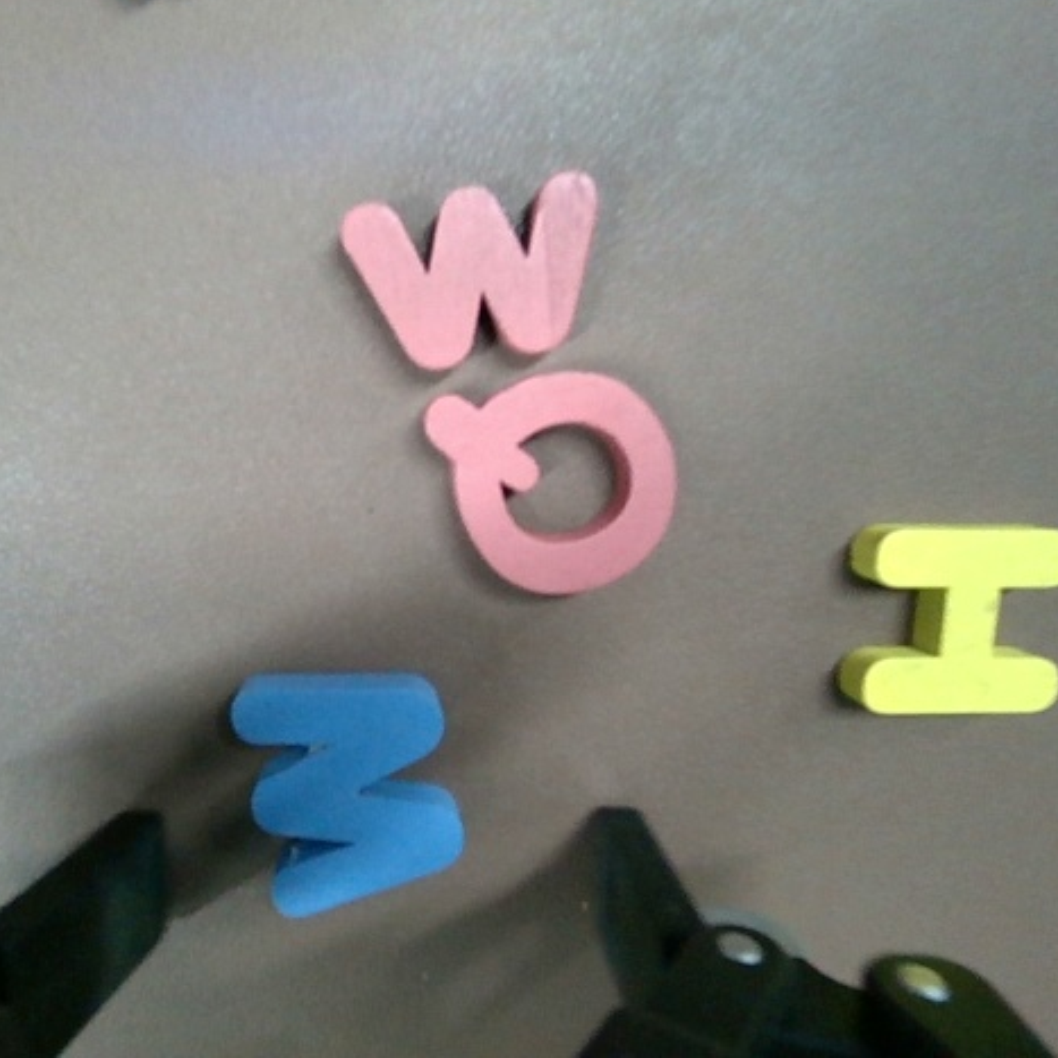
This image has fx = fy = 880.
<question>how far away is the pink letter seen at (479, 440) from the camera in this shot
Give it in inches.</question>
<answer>5.0 in.</answer>
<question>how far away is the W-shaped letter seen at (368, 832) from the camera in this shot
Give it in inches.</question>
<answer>5.3 in.</answer>
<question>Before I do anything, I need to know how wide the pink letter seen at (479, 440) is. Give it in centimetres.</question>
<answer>3.2 cm.</answer>
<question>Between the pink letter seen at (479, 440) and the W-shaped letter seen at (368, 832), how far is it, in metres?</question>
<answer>0.063 m.</answer>
